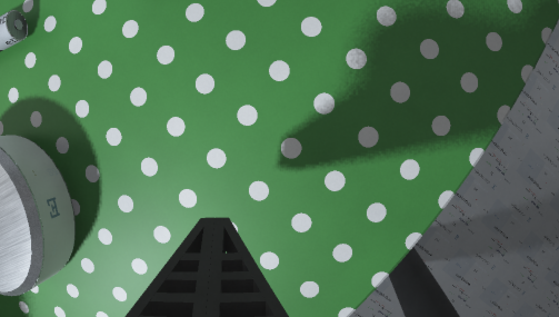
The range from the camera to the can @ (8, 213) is 0.137 metres.
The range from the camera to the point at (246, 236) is 0.163 metres.
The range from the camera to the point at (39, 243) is 0.140 metres.
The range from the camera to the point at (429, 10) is 0.143 metres.
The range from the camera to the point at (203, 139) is 0.159 metres.
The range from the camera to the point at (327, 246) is 0.161 metres.
